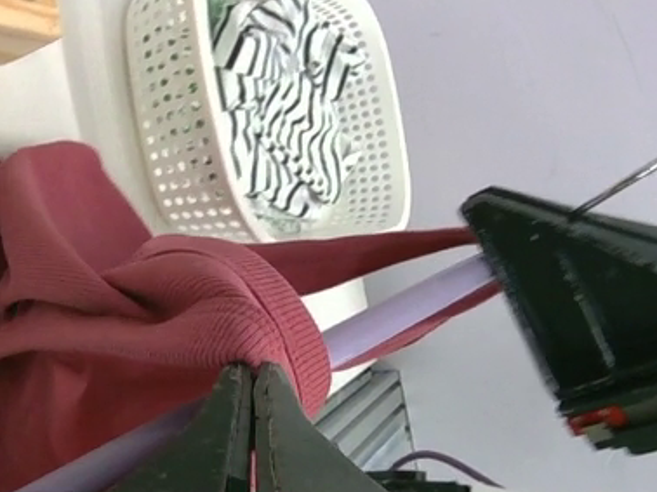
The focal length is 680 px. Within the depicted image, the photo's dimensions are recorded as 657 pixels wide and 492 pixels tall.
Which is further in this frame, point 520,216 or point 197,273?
point 520,216

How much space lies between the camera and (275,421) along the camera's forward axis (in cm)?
10.3

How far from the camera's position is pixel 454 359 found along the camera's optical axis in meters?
0.835

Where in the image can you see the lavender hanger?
[397, 315]

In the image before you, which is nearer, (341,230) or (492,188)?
(492,188)

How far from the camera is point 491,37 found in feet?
2.523

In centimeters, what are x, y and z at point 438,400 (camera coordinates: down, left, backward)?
(19.2, -13.5, -85.0)

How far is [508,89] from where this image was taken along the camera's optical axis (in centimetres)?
76.9

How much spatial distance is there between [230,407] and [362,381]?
2.269 feet

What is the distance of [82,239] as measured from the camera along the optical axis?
338 millimetres

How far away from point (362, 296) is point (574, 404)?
558 mm

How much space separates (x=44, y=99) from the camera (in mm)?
406

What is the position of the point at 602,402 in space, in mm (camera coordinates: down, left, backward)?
(55, -96, -247)

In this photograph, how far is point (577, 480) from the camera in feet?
2.599

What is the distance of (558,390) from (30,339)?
0.190m

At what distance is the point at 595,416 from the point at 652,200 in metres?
0.540

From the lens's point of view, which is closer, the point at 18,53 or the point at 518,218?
the point at 518,218

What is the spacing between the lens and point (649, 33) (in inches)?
28.02
